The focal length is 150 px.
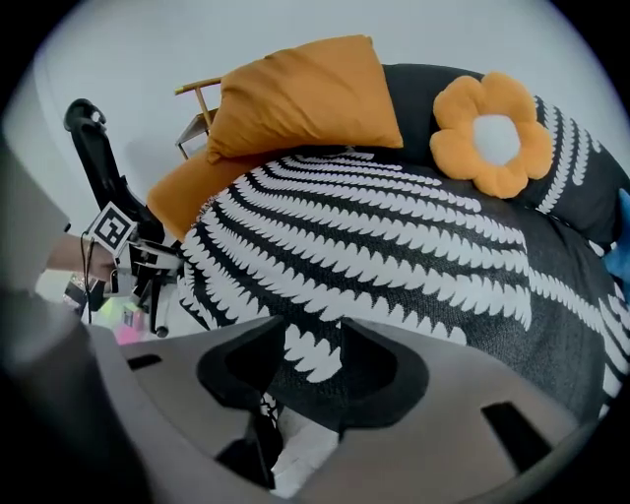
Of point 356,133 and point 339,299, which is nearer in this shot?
point 339,299

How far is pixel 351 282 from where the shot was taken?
0.517ft

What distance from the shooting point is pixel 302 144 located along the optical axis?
31.2cm

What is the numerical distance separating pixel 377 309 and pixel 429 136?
0.41 metres

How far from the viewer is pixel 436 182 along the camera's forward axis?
0.796ft

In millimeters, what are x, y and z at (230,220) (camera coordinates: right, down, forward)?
(-177, -64, 281)

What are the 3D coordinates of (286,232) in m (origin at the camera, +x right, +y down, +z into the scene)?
(-0.045, -0.030, 0.228)

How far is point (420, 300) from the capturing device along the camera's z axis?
12.6 cm

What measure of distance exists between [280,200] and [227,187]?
21.6 centimetres

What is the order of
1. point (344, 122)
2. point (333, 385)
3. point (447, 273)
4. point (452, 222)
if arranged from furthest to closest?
point (344, 122), point (452, 222), point (447, 273), point (333, 385)

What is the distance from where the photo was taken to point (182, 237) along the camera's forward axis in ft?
1.18

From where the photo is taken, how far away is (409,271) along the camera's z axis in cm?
14.8

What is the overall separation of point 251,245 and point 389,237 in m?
0.20

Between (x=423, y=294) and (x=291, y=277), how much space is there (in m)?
0.15

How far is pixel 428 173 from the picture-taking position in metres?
0.27

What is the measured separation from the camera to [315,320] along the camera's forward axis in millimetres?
141

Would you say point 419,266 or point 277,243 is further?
point 277,243
